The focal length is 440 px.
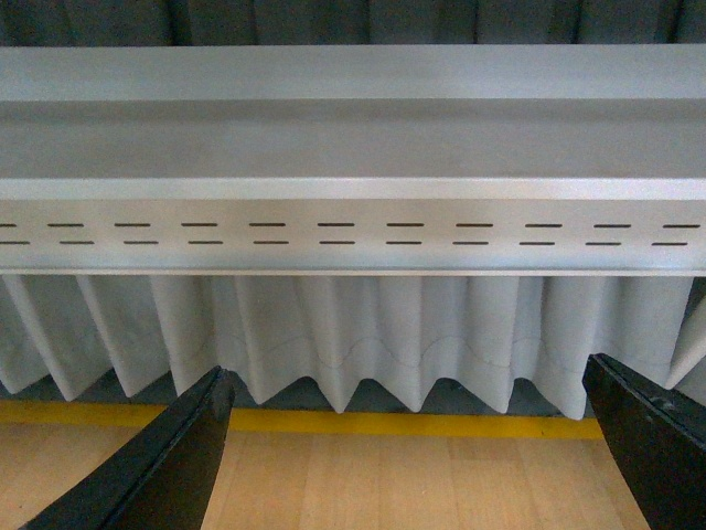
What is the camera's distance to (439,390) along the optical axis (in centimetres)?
83.8

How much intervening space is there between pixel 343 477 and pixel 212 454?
705 mm

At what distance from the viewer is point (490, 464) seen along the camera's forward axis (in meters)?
0.740

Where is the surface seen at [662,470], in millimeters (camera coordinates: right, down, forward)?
(54, 35, 77)

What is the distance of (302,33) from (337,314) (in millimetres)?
402

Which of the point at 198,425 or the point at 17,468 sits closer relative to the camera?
the point at 198,425

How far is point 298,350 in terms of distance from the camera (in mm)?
776

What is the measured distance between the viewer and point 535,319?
2.429 feet

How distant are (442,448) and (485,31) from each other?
65.4 cm

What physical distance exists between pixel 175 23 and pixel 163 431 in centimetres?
64.8

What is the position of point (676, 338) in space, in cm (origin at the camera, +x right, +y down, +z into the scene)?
(50.1, 10.6, 67.4)

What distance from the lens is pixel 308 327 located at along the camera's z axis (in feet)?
2.493

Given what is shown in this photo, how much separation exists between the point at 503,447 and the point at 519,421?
0.069 m

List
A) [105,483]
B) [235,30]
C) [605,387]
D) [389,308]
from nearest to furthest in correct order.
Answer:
[105,483] → [605,387] → [235,30] → [389,308]

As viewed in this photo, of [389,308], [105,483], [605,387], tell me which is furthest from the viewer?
[389,308]

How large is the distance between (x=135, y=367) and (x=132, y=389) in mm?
38

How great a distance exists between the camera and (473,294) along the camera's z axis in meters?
0.708

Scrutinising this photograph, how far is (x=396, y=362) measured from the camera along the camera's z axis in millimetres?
734

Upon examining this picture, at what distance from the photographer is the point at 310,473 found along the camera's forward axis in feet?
2.394

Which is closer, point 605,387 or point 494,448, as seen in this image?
point 605,387

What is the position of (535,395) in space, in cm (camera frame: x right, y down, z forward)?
(34.4, 23.7, 82.5)

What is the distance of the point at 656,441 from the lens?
0.255ft
